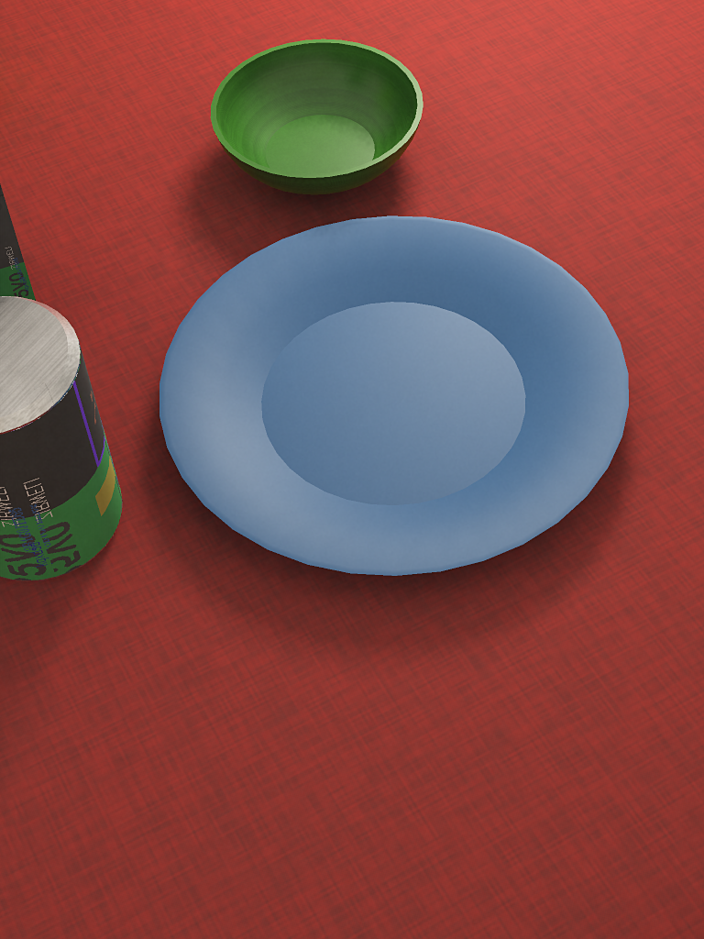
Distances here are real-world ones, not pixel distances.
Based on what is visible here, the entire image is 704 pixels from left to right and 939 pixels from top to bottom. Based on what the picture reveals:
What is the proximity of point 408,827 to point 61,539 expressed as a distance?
0.623 feet

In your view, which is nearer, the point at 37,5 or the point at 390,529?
the point at 390,529

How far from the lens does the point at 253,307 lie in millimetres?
735

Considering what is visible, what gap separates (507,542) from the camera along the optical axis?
0.638m

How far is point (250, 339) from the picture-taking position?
0.726 meters

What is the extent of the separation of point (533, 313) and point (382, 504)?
0.131 meters

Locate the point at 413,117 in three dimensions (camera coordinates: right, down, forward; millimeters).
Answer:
(33, -186, 792)

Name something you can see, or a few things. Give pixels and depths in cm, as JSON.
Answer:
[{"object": "bowl", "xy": [317, 115], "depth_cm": 83.3}]

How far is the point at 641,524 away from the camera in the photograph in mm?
662

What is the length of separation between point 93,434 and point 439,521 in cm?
15.5

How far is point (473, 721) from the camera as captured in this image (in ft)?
1.992

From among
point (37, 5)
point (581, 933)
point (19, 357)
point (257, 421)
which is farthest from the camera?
point (37, 5)

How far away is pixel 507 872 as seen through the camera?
1.864 ft

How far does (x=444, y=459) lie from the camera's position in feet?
2.242

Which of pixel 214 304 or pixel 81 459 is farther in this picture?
pixel 214 304

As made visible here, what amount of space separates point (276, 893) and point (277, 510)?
170 millimetres

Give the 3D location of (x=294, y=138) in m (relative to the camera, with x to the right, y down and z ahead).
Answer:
(-0.032, -0.182, 0.822)

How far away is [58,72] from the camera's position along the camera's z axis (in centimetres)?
87.2
